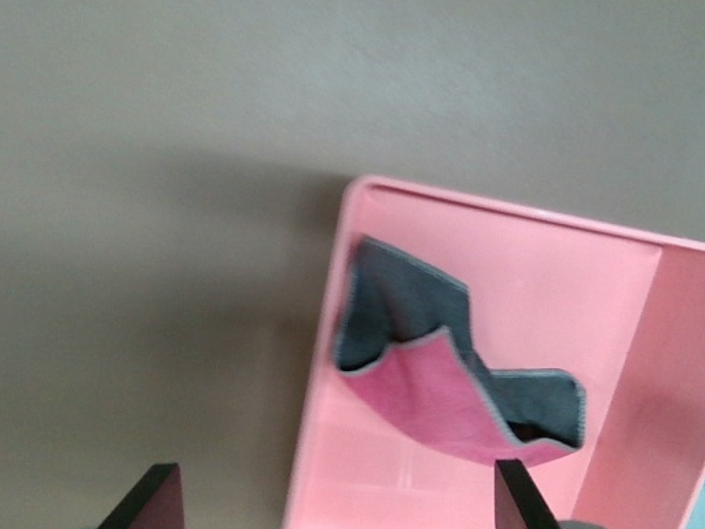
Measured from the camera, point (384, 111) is 35.5 centimeters away.
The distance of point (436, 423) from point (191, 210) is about 22.4 centimeters.
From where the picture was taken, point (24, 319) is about 39.4 centimeters away.
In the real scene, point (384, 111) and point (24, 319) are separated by 29.9 centimeters, point to point.
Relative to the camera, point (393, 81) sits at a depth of 35.0 centimeters.
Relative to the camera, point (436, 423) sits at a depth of 36.4 centimeters.
